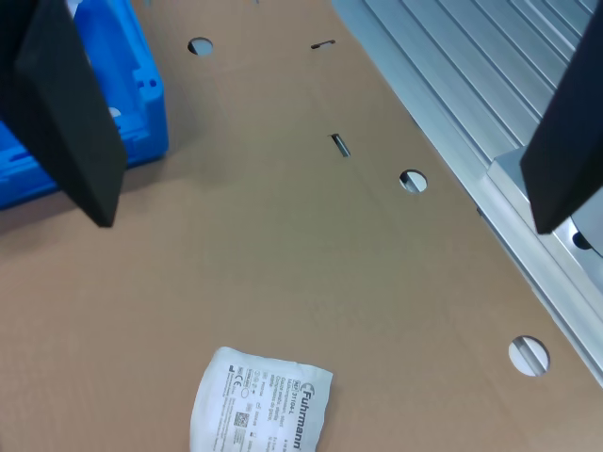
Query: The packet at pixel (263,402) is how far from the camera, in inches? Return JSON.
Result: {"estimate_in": 15}
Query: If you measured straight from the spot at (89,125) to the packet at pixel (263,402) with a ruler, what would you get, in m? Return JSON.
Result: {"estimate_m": 0.30}
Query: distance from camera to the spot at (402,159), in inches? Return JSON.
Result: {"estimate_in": 21}
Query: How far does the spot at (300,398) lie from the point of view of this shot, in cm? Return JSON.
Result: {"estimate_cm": 38}
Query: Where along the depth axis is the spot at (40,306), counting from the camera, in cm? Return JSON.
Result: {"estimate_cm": 43}
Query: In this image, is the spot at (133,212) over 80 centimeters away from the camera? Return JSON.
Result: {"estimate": false}
